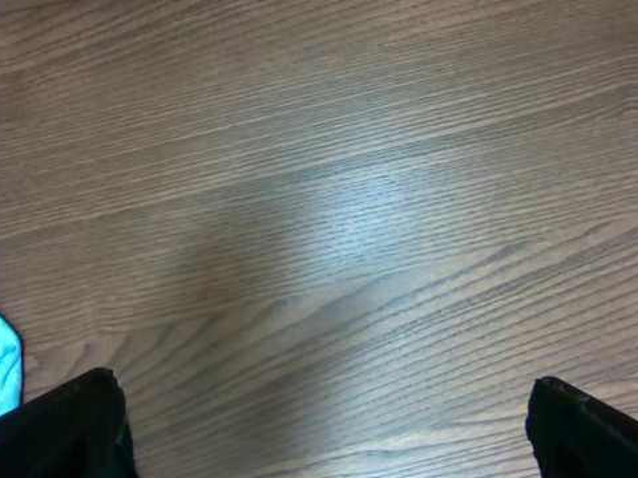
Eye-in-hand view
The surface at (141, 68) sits 13 inches from the camera.
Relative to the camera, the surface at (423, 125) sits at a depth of 13 inches.
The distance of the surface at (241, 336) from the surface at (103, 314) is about 4 inches.
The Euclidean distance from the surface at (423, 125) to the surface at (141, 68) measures 9 inches.
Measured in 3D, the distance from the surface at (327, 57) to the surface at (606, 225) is 10 inches.
